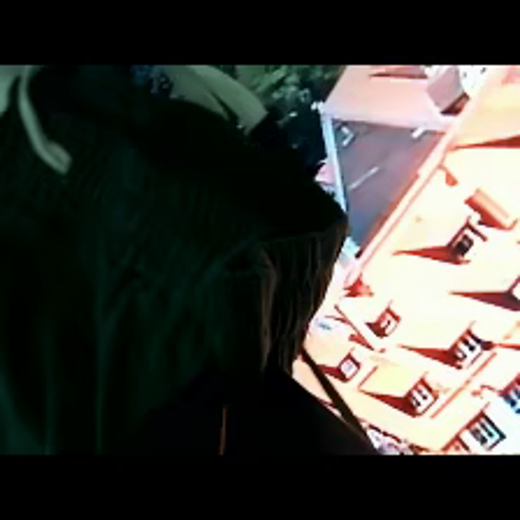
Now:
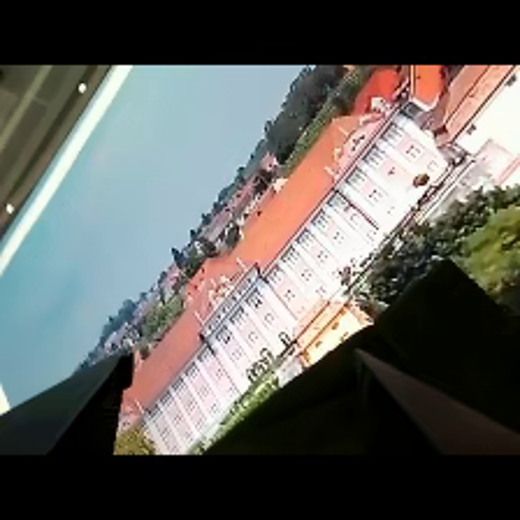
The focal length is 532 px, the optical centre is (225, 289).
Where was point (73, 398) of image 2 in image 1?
on the gripper
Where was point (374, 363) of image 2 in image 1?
on the gripper
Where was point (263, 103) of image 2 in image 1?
out of view
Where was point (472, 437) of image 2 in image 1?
on the gripper
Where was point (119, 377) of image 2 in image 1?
on the gripper
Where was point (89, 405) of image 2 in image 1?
on the gripper
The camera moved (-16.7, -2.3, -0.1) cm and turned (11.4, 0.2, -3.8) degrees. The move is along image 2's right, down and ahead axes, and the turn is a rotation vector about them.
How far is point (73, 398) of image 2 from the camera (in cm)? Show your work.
Same point in image 1: it moves with the camera, so can't triangulate
Estimated depth: about 15.0 cm
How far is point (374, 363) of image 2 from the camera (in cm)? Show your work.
Same point in image 1: it moves with the camera, so can't triangulate
Estimated depth: about 17.9 cm
